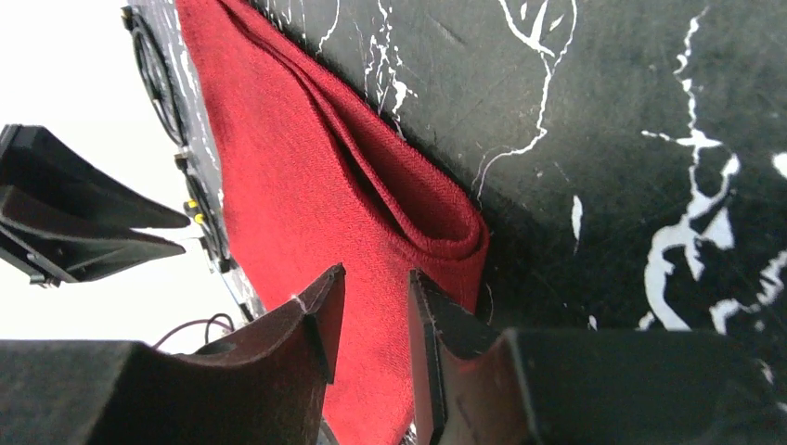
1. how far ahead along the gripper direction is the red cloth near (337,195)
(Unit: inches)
1.7
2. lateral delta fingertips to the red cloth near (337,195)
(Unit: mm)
left 17
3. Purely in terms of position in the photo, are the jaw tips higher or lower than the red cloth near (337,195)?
lower
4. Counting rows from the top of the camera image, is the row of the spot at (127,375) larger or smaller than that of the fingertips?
larger
